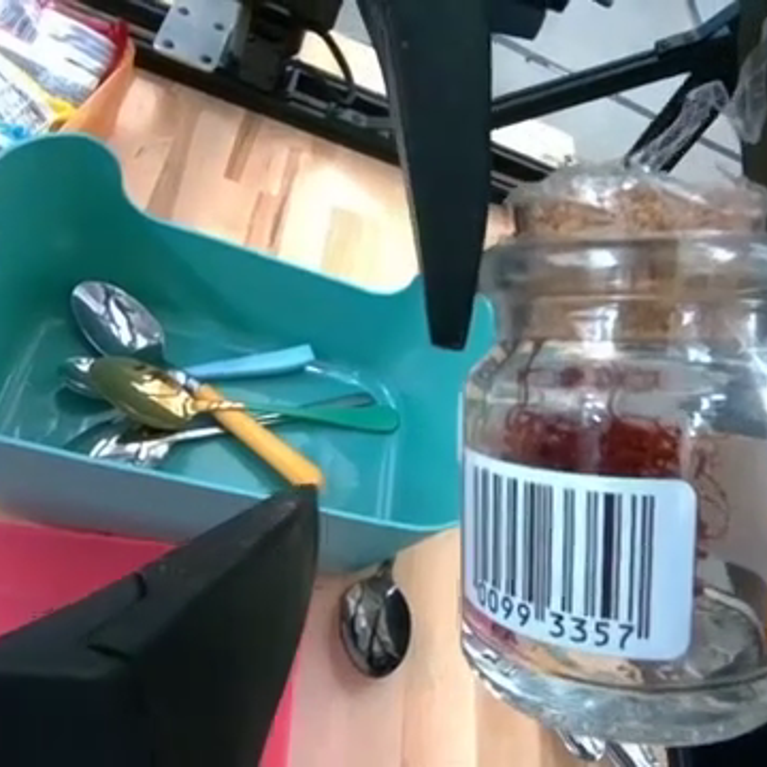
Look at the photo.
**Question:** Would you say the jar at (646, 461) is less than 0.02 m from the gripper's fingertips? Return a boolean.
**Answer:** False

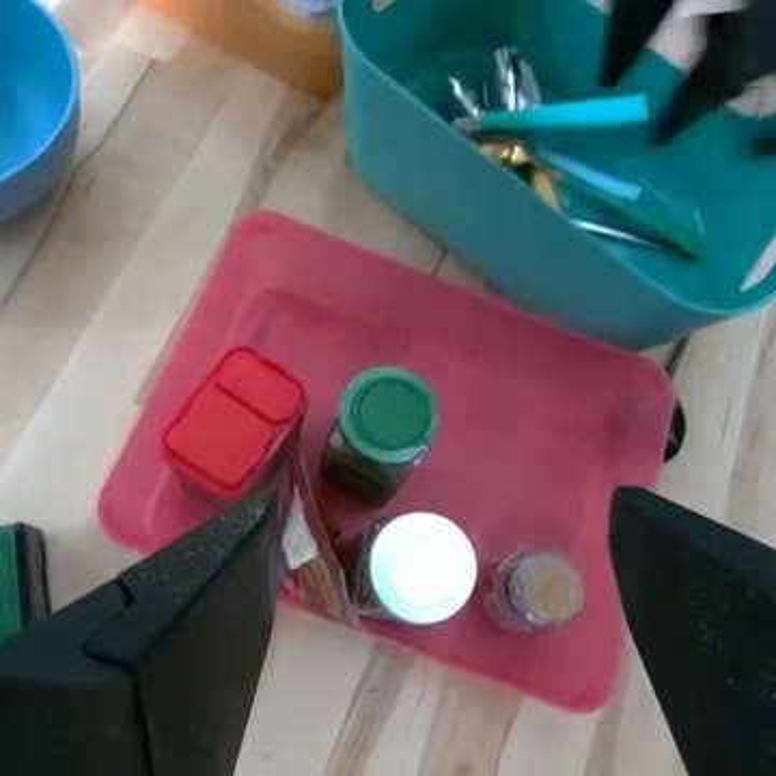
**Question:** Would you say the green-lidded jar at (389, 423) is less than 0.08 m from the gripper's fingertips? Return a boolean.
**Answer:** False

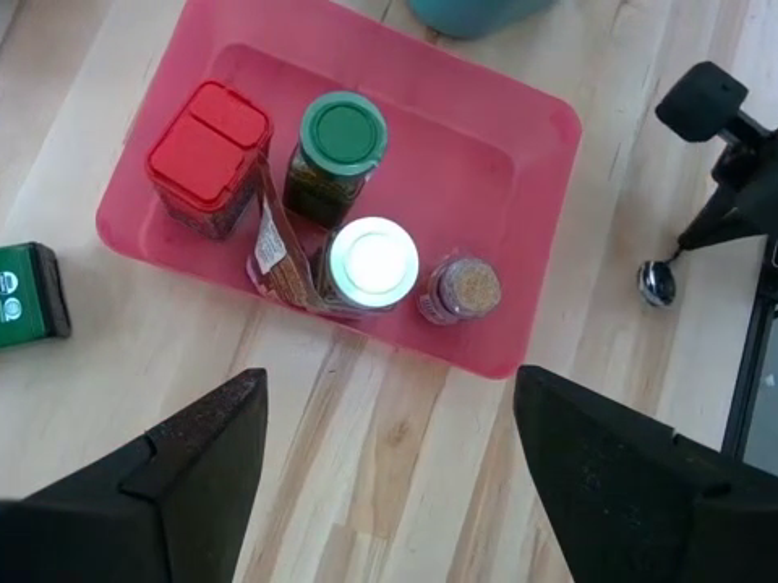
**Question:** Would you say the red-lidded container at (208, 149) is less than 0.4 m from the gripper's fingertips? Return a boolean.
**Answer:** True

